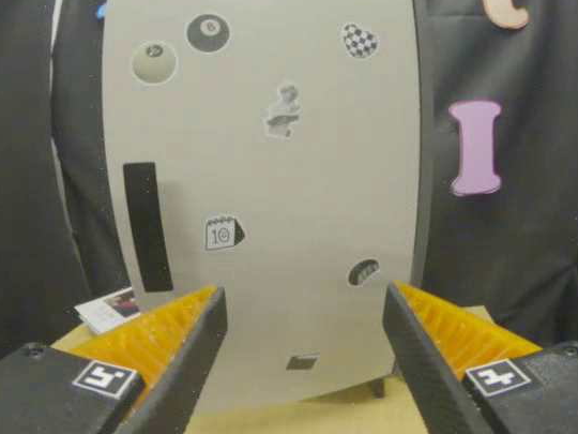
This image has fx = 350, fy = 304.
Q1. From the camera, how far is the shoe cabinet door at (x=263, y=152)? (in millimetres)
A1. 335

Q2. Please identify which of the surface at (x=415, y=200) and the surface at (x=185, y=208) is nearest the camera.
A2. surface at (x=185, y=208)

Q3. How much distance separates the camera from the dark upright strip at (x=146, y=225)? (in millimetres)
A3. 310

